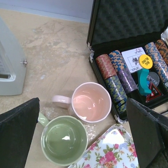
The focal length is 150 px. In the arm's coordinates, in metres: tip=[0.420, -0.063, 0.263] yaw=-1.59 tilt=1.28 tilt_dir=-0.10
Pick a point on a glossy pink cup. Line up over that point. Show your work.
Glossy pink cup: pixel (90, 102)
Spot straight below the gripper: (60, 126)
Offset right in the image ≈ 0.073 m
Offset up in the image ≈ 0.064 m
Image right, in the arm's axes = (cos(yaw), sin(yaw)) = (cos(-1.59), sin(-1.59)) = (-0.019, -1.000)
Image up, in the arm's axes = (-sin(yaw), cos(yaw)) = (1.000, -0.019)
Move = offset right · image right + offset up · image up = 0.073 · (-0.019, -1.000) + 0.064 · (1.000, -0.019) = (0.063, -0.074) m
Target = tip + move = (0.420, -0.063) + (0.063, -0.074) = (0.483, -0.137) m
Length of the move = √(0.063² + (-0.074)²) = 0.097 m
Lined up before the move (within 0.02 m)? 0.097 ≥ 0.02, so no
